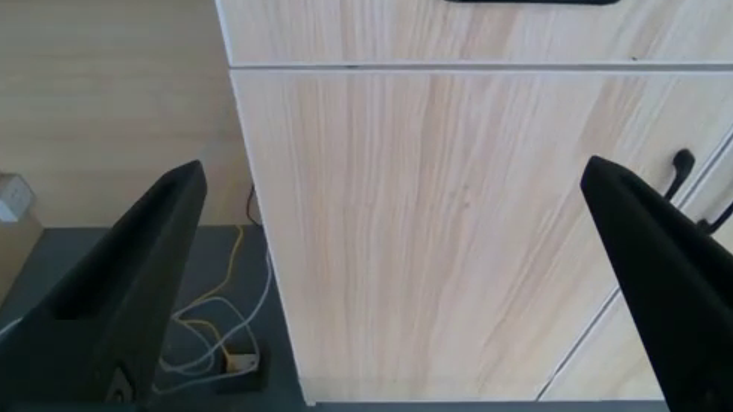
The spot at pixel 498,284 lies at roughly 0.676 metres from the camera.
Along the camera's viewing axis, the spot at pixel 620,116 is 0.465 metres out.
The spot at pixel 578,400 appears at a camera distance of 0.988 metres.
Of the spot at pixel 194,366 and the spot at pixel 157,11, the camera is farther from the spot at pixel 194,366.
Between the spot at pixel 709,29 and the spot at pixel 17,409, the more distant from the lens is the spot at pixel 709,29.
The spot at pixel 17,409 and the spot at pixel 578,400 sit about 1.099 metres from each other.
